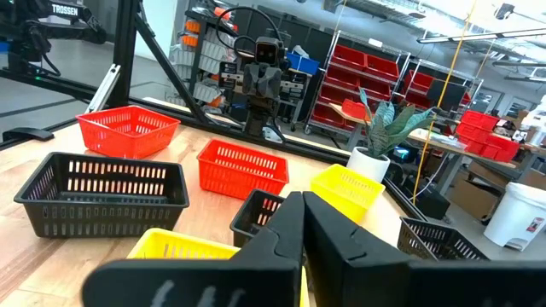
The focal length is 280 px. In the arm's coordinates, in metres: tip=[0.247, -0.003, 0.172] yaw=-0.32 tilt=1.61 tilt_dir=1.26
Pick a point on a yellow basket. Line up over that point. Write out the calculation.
Yellow basket: pixel (162, 244)
Going straight down, the gripper lands: below the image
Gap right in the image ≈ -0.079 m
Gap up in the image ≈ 0.116 m
Image right, in the arm's axes = (cos(yaw), sin(yaw)) = (cos(-0.32), sin(-0.32)) = (0.949, -0.315)
Image up, in the arm's axes = (-sin(yaw), cos(yaw)) = (0.315, 0.949)
Move = gap right × image right + gap up × image up = -0.079 × (0.949, -0.315) + 0.116 × (0.315, 0.949) = (-0.038, 0.135) m
Target = tip + move = (0.247, -0.003) + (-0.038, 0.135) = (0.209, 0.132) m
Length of the move = √((-0.038)² + 0.135²) = 0.140 m
Lined up before the move (within 0.02 m)? 0.140 ≥ 0.02, so no
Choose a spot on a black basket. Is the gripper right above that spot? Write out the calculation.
Black basket: pixel (95, 210)
Going straight down, the gripper lands: below the image
Gap right in the image ≈ -0.155 m
Gap up in the image ≈ 0.141 m
Image right, in the arm's axes = (cos(yaw), sin(yaw)) = (cos(-0.32), sin(-0.32)) = (0.949, -0.315)
Image up, in the arm's axes = (-sin(yaw), cos(yaw)) = (0.315, 0.949)
Move = gap right × image right + gap up × image up = -0.155 × (0.949, -0.315) + 0.141 × (0.315, 0.949) = (-0.103, 0.183) m
Target = tip + move = (0.247, -0.003) + (-0.103, 0.183) = (0.144, 0.180) m
Length of the move = √((-0.103)² + 0.183²) = 0.210 m
Lined up (within 0.02 m)? 0.210 ≥ 0.02, so no
